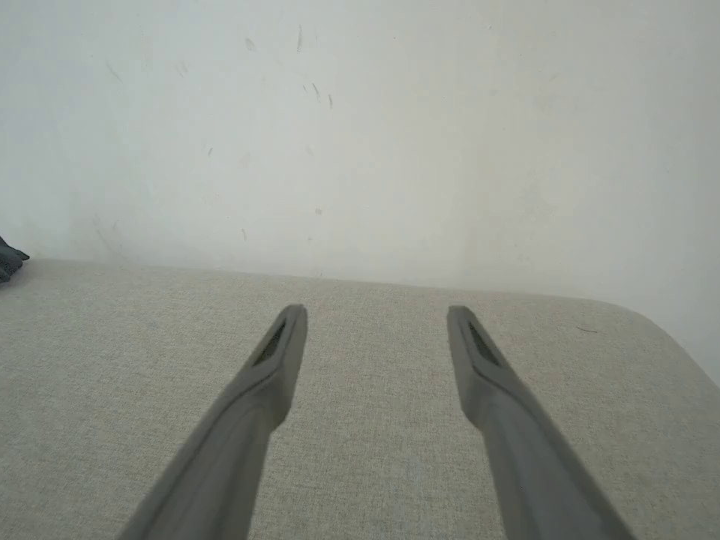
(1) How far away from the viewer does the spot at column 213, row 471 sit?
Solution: 0.064 metres
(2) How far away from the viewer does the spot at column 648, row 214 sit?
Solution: 0.468 metres
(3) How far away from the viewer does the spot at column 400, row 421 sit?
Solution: 0.266 metres
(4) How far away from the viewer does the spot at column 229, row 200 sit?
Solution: 0.566 metres
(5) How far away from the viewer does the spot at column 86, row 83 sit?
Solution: 0.510 metres
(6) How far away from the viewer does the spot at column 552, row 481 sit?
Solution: 0.058 metres
